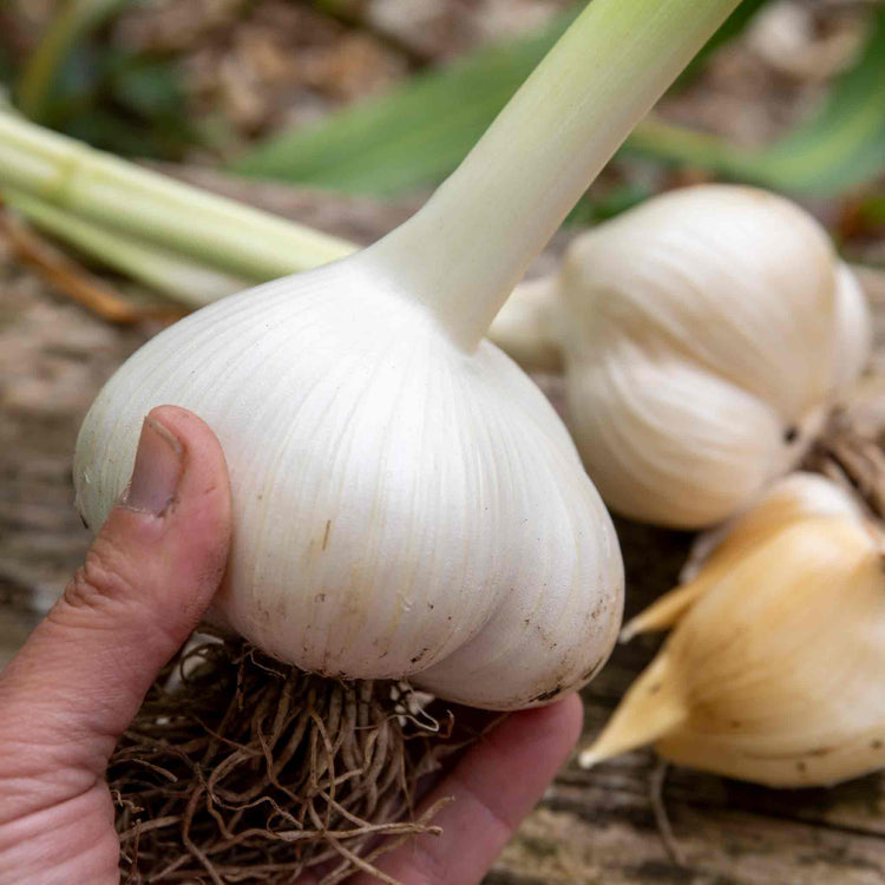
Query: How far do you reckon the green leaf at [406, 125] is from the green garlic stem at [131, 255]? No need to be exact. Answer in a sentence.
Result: The actual distance between the green leaf at [406, 125] and the green garlic stem at [131, 255] is close to 11 cm.
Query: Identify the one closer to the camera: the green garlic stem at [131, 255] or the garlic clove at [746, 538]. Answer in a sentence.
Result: Weighing the green garlic stem at [131, 255] against the garlic clove at [746, 538] for camera distance, the nearer is the garlic clove.
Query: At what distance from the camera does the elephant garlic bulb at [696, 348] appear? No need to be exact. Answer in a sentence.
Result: The estimated depth of the elephant garlic bulb at [696, 348] from the camera is 30 cm.
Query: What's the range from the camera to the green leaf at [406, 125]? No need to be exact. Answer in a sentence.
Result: The camera sees the green leaf at [406, 125] at a depth of 45 cm.
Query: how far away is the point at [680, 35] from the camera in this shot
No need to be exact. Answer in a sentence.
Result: In camera coordinates, the point at [680, 35] has a depth of 23 cm.
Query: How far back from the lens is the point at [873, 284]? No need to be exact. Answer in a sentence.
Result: The camera sees the point at [873, 284] at a depth of 42 cm.
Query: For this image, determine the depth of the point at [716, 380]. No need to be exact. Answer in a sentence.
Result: The point at [716, 380] appears at a camera distance of 31 cm.
